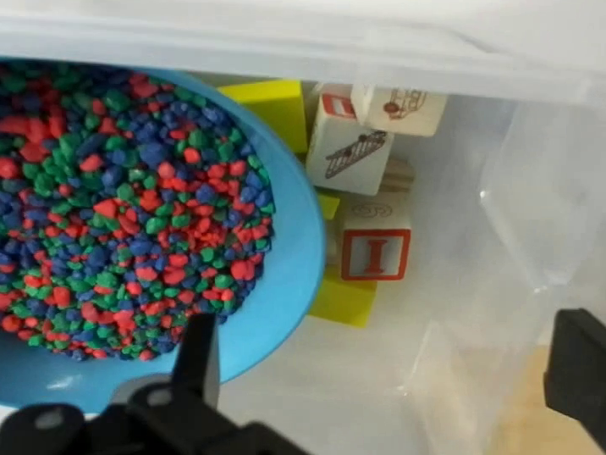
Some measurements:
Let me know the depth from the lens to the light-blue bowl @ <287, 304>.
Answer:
roughly 0.260 m
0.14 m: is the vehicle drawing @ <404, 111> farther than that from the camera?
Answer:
yes
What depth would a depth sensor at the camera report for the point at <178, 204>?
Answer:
roughly 0.235 m
